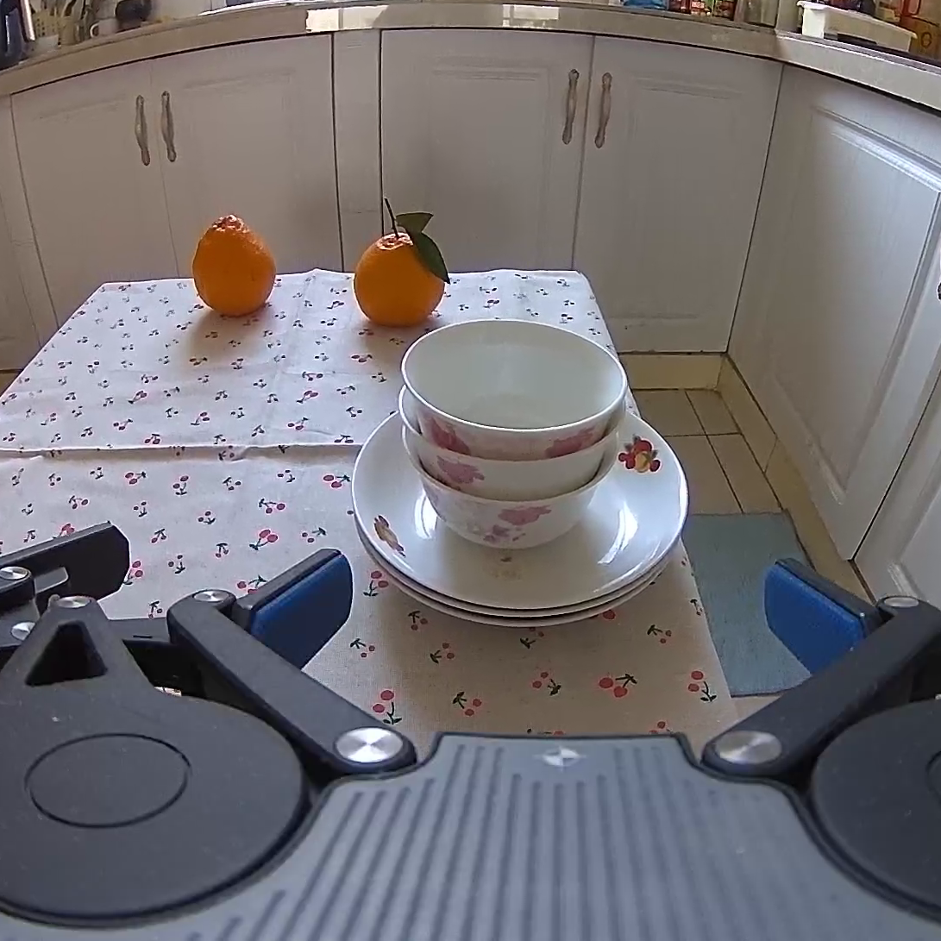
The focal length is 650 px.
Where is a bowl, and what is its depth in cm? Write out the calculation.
Position in the image: (507, 390)
Endpoints: (409, 389), (626, 389)
Size in the image = 626 − 409 = 217 px
Physical size ≈ 10.6 cm
Depth = focal length × physical size ÷ size in the image = 650 × 10.6 ÷ 217 = 31.8 cm
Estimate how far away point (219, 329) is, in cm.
53.3
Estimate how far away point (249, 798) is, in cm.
4.3
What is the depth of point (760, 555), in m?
1.086
